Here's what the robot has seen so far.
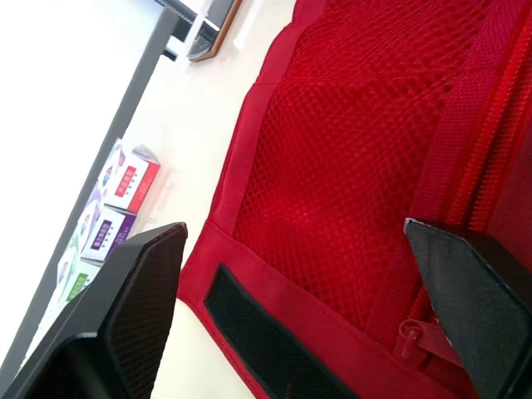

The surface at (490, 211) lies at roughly 8.3 centimetres from the camera.
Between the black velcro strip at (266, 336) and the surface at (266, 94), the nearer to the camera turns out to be the black velcro strip at (266, 336).
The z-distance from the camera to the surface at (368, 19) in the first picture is 14.4 centimetres.
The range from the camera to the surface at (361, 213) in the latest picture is 11.3 centimetres.
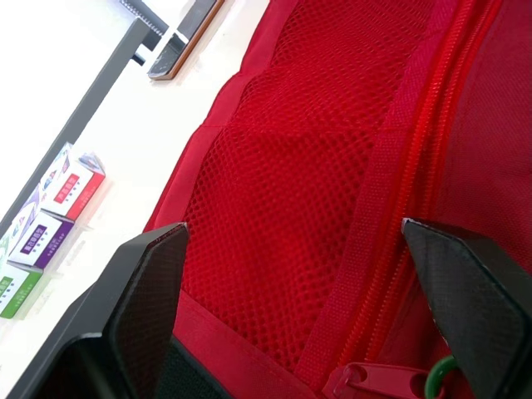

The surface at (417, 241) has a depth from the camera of 8.9 centimetres.
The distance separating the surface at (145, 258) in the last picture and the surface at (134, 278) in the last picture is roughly 0.7 centimetres.
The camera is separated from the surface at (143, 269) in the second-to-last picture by 6.9 centimetres.
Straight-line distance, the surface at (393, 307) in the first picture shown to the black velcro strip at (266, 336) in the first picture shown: 5.2 centimetres.
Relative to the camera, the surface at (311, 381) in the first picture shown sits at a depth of 10.2 centimetres.
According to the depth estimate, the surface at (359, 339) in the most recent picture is 9.1 centimetres from the camera.
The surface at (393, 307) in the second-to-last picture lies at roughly 9.4 centimetres from the camera.
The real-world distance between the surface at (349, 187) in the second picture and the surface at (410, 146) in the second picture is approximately 2.3 centimetres.
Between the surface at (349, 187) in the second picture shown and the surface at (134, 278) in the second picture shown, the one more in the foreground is the surface at (134, 278) in the second picture shown.
